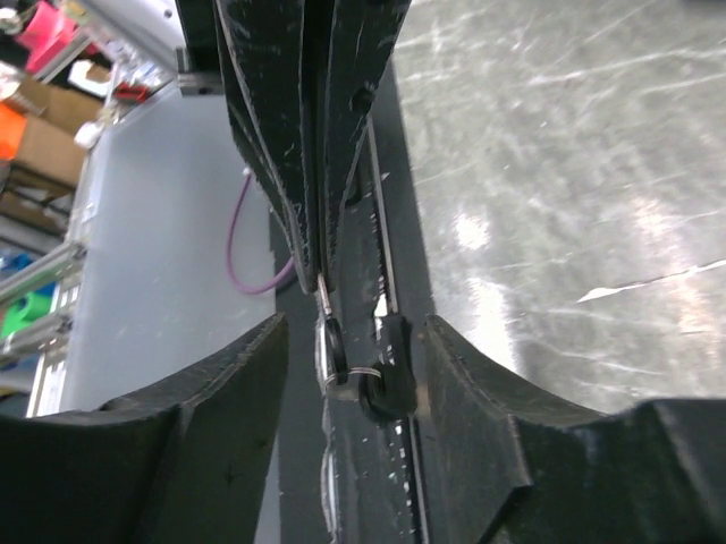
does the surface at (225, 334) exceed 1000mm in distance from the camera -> No
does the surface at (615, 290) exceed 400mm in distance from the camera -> No
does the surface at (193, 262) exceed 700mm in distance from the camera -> No
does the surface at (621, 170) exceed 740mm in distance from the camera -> No
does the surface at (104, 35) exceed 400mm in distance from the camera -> Yes
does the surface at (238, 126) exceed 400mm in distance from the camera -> No
